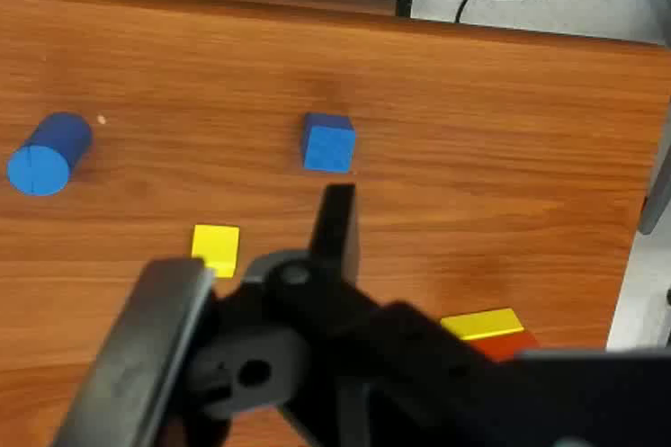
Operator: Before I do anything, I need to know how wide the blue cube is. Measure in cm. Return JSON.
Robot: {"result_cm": 3.2}
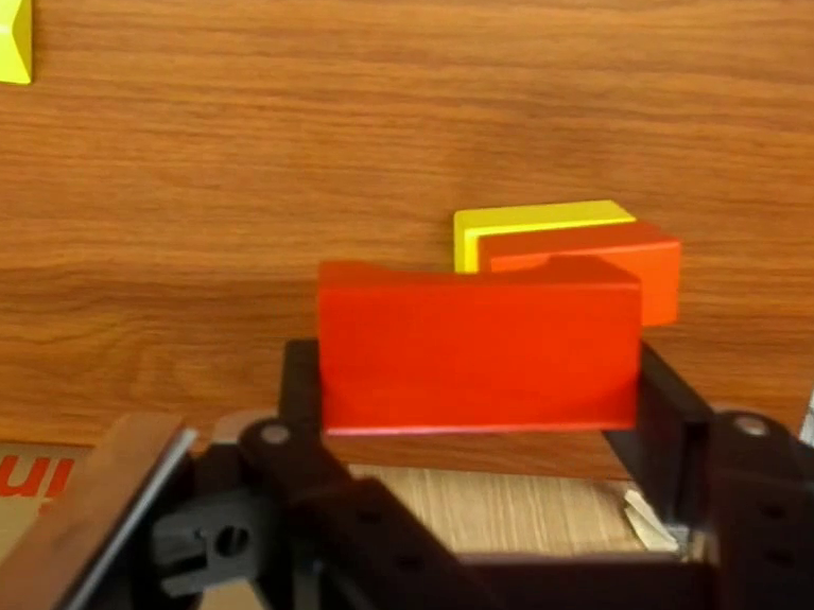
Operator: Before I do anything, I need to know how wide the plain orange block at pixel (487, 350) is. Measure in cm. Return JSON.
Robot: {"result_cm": 3.0}
